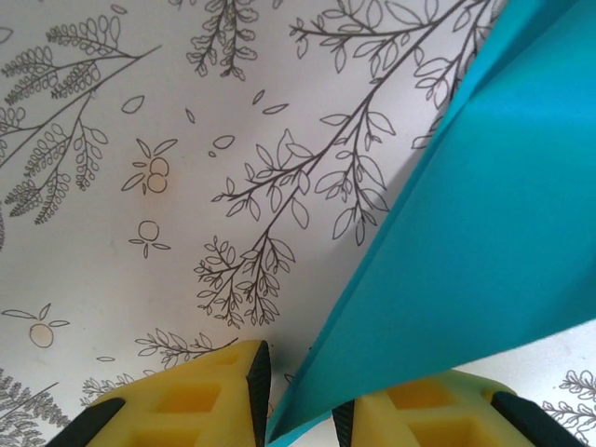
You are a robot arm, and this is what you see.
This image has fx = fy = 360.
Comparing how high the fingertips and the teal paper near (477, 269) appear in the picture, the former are lower.
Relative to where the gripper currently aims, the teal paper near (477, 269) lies 3 cm to the right and 3 cm up.
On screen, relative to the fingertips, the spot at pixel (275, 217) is higher.
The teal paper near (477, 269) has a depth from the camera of 7 cm.
